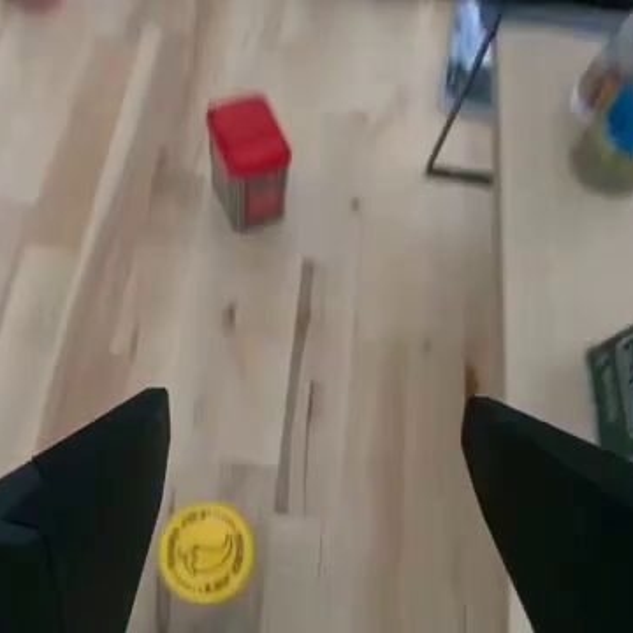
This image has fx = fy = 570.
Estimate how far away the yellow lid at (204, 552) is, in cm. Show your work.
Physical size ~ 4.7 cm
Opposite edges: (159, 552), (254, 552)
Size in pixels = 254 - 159 = 95 px
Distance = focal length * physical size / size in pixels = 570 * 4.7 / 95 = 28.2 cm
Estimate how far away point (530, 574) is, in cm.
8.4
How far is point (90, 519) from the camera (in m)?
0.069
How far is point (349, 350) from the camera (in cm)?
43.4
